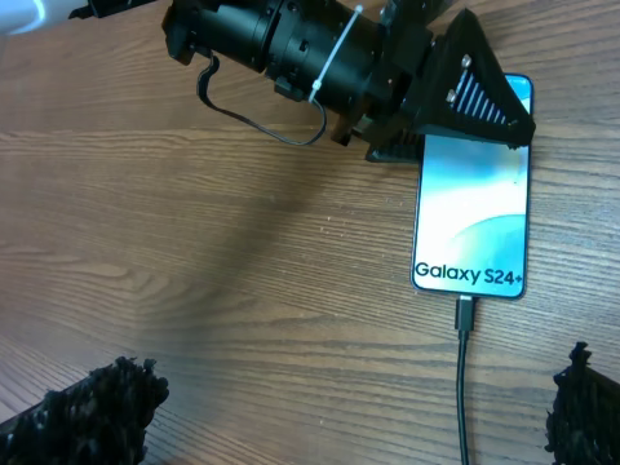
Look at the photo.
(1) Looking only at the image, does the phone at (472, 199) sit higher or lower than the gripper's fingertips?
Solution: higher
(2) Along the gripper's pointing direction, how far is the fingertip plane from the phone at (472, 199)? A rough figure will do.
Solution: 8in
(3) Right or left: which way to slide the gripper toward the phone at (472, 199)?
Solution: right
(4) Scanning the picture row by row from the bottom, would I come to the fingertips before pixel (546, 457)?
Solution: no
